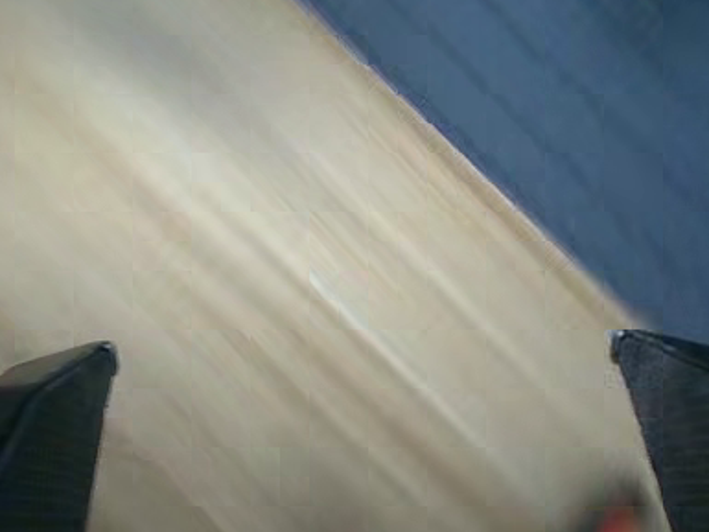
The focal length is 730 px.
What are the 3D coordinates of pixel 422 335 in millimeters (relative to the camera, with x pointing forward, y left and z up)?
(232, -22, -23)

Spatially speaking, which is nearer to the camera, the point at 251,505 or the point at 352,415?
the point at 251,505

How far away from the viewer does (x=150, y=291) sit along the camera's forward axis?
20.0 cm

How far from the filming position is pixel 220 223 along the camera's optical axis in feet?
0.722

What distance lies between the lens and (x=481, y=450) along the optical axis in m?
0.219

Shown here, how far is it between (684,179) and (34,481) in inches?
10.08

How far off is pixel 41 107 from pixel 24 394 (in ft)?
0.533

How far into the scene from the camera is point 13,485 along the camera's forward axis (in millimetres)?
67

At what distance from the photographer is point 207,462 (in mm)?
182

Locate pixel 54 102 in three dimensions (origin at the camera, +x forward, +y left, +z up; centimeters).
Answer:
(21.6, 9.1, 5.0)

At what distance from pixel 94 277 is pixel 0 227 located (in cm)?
2.9

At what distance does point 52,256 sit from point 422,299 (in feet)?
0.381

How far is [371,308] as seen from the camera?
22.8 cm

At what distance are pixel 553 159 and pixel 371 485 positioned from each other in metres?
0.142

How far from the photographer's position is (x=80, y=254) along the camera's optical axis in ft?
0.649

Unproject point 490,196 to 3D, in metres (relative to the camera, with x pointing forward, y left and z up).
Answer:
(0.285, -0.052, 0.026)

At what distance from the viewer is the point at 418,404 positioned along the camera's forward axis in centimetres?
21.7

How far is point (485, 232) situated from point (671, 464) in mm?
189

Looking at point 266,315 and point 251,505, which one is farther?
point 266,315

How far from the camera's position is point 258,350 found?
0.668 ft
